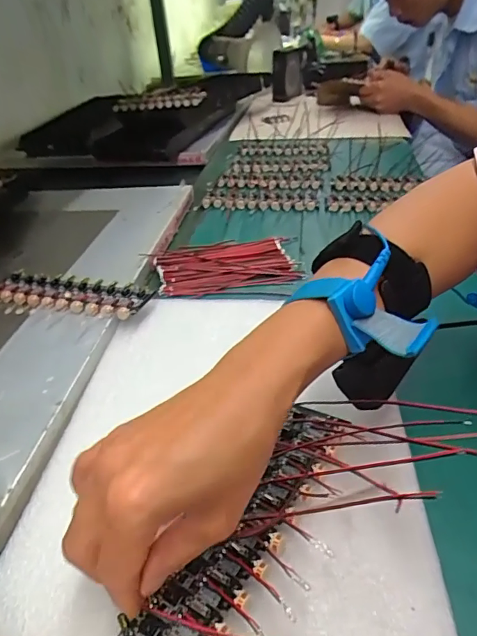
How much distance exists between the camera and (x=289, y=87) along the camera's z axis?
4.127ft

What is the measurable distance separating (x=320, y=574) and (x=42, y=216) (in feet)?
1.85

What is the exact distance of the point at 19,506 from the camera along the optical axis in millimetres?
260

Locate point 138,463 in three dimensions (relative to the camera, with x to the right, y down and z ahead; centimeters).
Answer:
(-3.9, 5.6, 17.7)

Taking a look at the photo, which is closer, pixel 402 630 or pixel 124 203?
pixel 402 630

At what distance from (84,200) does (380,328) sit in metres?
0.54

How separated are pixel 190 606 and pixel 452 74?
1251 mm

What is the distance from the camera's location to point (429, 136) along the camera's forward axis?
1145 millimetres

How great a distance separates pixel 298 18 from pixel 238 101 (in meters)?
1.49

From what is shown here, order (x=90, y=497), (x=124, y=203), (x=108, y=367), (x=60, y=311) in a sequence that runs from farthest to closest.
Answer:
(x=124, y=203), (x=60, y=311), (x=108, y=367), (x=90, y=497)

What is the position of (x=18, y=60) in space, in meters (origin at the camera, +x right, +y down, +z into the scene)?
(-0.500, -0.586, 1.049)

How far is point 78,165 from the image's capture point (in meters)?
0.87

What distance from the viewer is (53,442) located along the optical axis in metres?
0.29

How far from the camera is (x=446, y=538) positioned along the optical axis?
0.23m

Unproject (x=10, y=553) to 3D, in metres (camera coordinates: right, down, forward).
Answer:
(-0.118, 0.122, 0.239)

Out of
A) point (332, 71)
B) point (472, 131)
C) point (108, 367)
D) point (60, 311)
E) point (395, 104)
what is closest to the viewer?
point (108, 367)

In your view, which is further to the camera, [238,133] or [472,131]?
[472,131]

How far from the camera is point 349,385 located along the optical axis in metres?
0.28

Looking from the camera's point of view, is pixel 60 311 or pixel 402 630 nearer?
pixel 402 630

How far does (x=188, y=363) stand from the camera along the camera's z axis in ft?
1.16

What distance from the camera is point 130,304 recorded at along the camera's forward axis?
0.40 metres

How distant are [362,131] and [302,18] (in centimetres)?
172.0

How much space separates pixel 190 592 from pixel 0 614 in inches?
3.50
